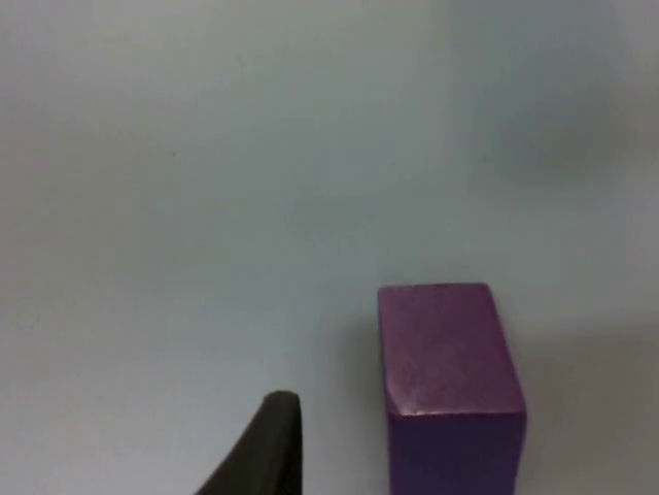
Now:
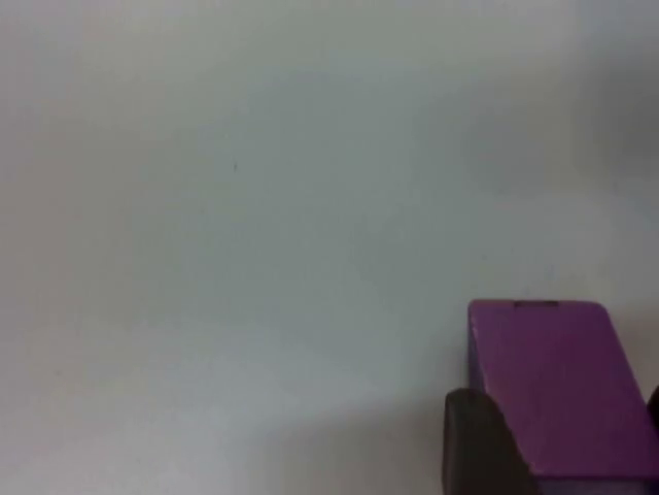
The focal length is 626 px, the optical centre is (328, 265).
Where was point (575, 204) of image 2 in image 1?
[464, 174]
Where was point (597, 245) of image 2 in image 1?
[484, 207]
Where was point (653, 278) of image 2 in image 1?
[530, 233]
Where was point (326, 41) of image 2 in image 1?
[257, 45]
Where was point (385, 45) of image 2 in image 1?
[305, 47]
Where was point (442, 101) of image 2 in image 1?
[353, 91]
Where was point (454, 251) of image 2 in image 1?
[366, 215]
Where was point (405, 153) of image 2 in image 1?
[323, 135]
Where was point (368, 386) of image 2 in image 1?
[296, 330]
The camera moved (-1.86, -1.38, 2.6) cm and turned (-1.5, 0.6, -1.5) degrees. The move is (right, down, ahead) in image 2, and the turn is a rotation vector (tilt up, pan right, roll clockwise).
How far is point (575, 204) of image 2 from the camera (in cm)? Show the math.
Same point in image 1: (464, 174)
Lens distortion: small
With the camera's turn undone = (464, 174) rotated by (1.5, -0.6, 1.5) degrees = (460, 161)
Parallax in x = 460 - 575 = -115 px
Pixels from centre = 460 - 328 = 132 px
Depth = (focal length × move right - pixels from centre × move ahead) / parallax = (626 × (-1.86) - 132 × 2.6) / (-115) = (-1164.36 - 343.2) / (-115) = -1507.56 / (-115) = 13.1 cm
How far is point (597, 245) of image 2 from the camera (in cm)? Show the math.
Same point in image 1: (484, 207)
Lens distortion: small
With the camera's turn undone = (484, 207) rotated by (1.5, -0.6, 1.5) degrees = (479, 195)
Parallax in x = 479 - 597 = -118 px
Pixels from centre = 479 - 328 = 151 px
Depth = (focal length × move right - pixels from centre × move ahead) / parallax = (626 × (-1.86) - 151 × 2.6) / (-118) = (-1164.36 - 392.6) / (-118) = -1556.96 / (-118) = 13.2 cm
